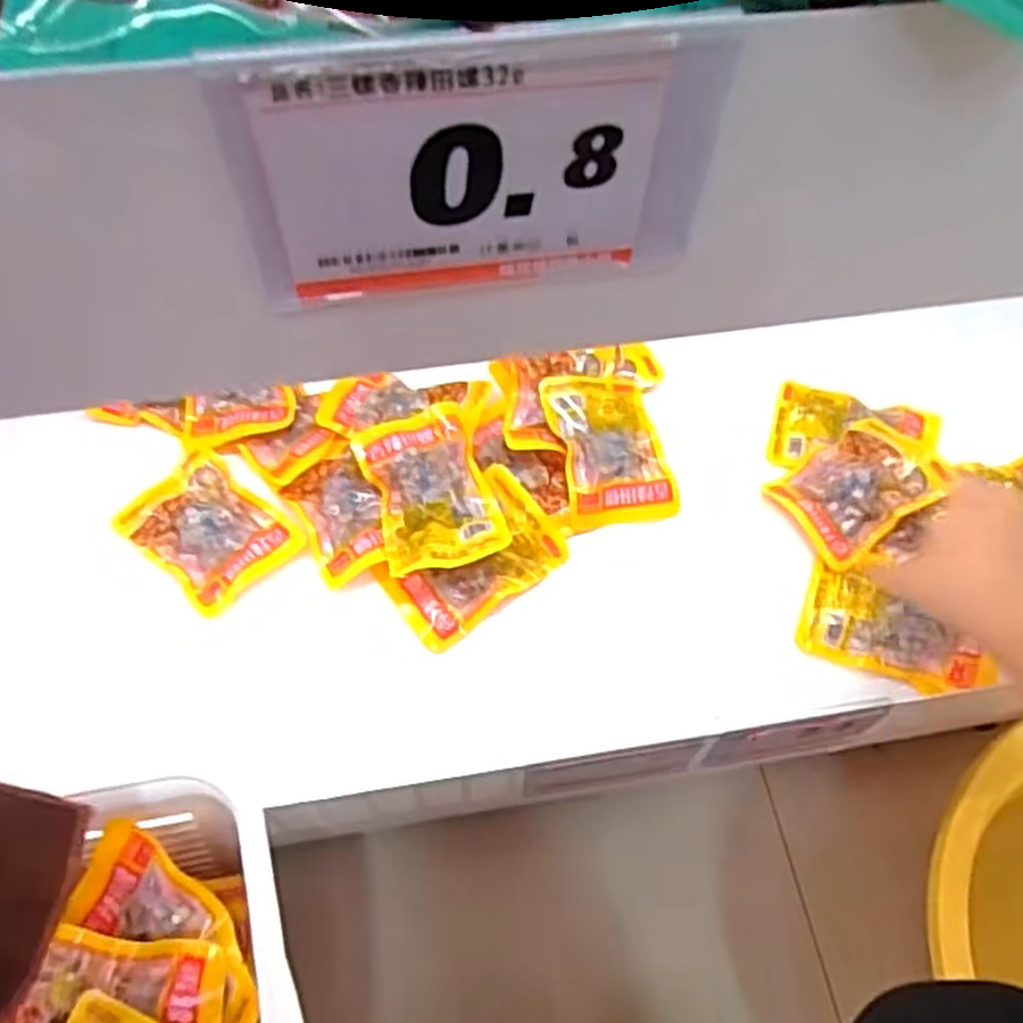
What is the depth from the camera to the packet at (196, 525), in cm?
58.9
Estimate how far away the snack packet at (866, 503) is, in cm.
59.8
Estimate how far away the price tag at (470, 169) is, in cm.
18.2
